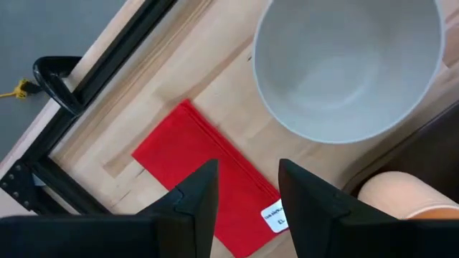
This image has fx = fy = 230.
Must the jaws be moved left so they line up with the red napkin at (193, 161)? Yes.
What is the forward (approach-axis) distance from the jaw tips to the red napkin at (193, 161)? 7.3 inches.
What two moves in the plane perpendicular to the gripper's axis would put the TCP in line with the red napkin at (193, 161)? Left: 2.4 inches, down: 3.6 inches.
